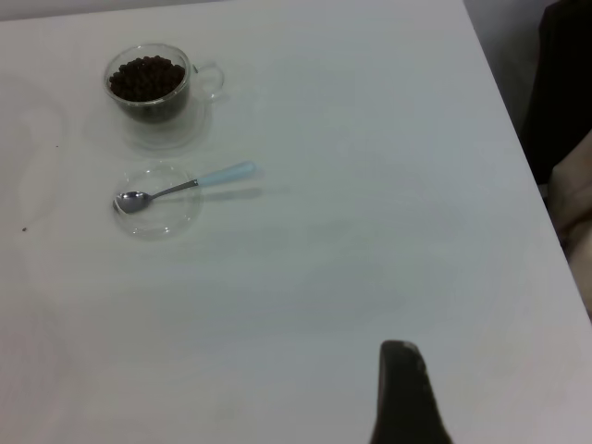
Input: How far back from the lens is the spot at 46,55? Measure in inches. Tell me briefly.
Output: The camera depth at the spot at 46,55 is 27.2 inches.
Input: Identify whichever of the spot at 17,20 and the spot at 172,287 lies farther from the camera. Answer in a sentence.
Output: Between the spot at 17,20 and the spot at 172,287, the object deeper in the scene is the spot at 17,20.
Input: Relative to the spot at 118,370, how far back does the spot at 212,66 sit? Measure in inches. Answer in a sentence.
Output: Relative to the camera, the spot at 212,66 is deeper than the spot at 118,370 by 7.4 inches.
